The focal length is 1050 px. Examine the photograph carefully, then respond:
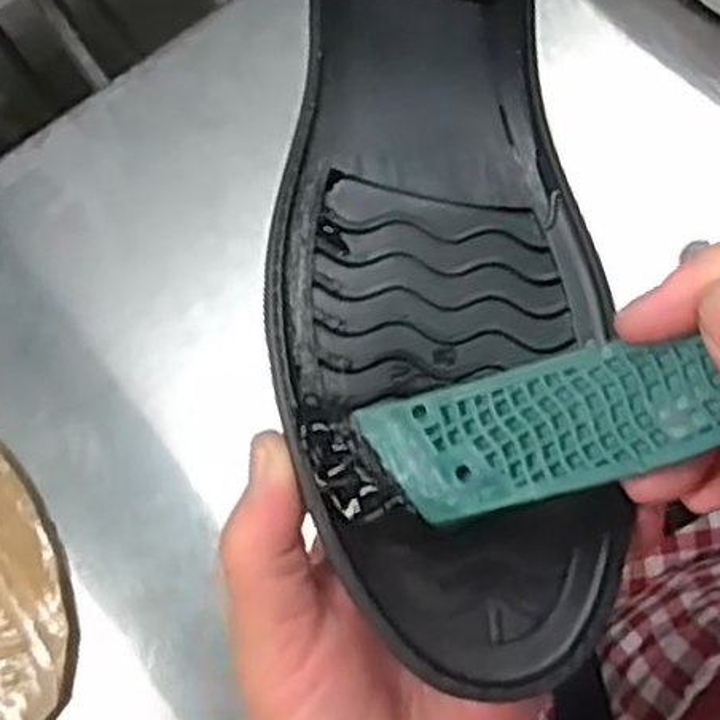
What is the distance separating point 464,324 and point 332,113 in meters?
0.068

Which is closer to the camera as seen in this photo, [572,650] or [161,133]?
[572,650]

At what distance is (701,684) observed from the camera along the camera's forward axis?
15.48 inches

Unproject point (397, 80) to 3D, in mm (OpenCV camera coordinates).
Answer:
(10, -78, 288)

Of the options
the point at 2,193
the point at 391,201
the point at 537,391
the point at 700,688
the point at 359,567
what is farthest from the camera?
the point at 2,193

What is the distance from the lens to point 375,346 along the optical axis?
0.873ft

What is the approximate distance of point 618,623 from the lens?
1.492 ft

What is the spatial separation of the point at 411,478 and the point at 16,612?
0.214 m

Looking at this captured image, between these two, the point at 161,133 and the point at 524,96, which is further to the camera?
the point at 161,133

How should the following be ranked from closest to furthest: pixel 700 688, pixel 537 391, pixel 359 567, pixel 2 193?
pixel 537 391
pixel 359 567
pixel 700 688
pixel 2 193

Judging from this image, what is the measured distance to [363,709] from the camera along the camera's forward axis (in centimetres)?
27.3

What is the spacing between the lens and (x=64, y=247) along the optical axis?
0.435m

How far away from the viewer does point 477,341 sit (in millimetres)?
271

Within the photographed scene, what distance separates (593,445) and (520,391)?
2.0cm

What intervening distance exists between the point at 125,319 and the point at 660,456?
274 millimetres

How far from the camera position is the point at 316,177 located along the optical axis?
0.904 ft

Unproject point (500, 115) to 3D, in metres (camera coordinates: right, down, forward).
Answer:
(0.039, -0.068, 0.287)

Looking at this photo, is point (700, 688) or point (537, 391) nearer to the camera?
point (537, 391)

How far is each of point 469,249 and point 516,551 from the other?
0.078 meters

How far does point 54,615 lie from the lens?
0.400 metres

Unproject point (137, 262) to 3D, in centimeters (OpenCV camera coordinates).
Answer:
(-8.8, -4.0, 43.3)

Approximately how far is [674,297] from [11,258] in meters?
0.312

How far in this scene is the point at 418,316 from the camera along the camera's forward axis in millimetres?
270
